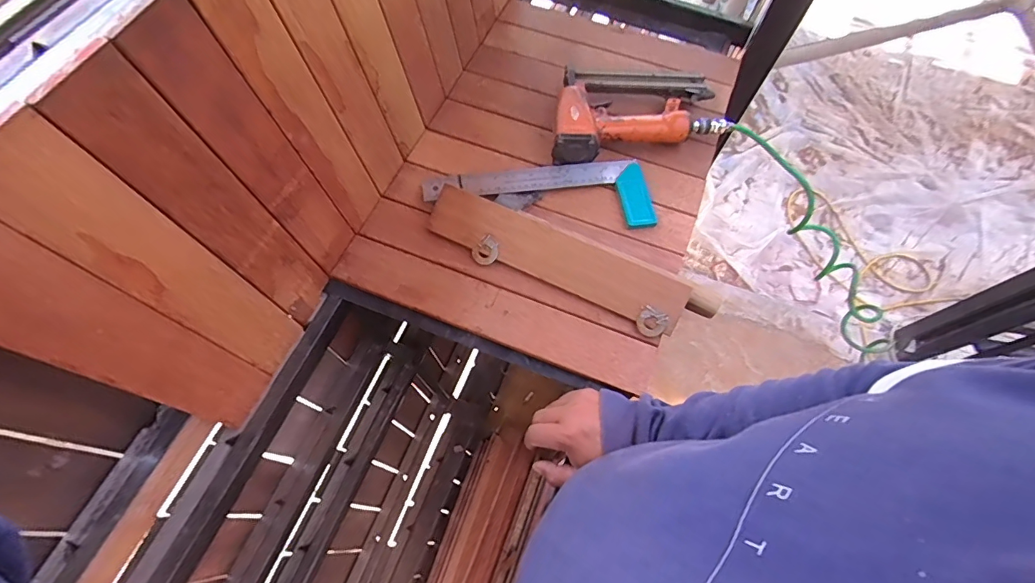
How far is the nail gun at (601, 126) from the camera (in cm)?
68.7
